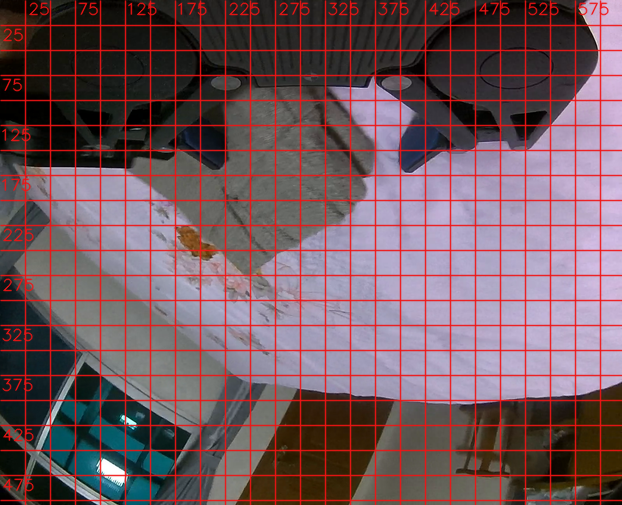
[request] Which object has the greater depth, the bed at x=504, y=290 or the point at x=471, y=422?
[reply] point at x=471, y=422
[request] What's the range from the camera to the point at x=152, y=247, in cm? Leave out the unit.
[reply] 41
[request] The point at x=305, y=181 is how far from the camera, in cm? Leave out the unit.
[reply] 13
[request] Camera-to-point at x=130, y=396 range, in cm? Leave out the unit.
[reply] 126
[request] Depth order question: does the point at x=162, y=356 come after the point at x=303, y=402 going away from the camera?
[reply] nope
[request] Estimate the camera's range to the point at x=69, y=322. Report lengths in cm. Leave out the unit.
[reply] 120
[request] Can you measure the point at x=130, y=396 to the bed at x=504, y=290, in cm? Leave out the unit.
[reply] 185
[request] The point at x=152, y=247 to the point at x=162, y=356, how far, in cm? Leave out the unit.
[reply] 134
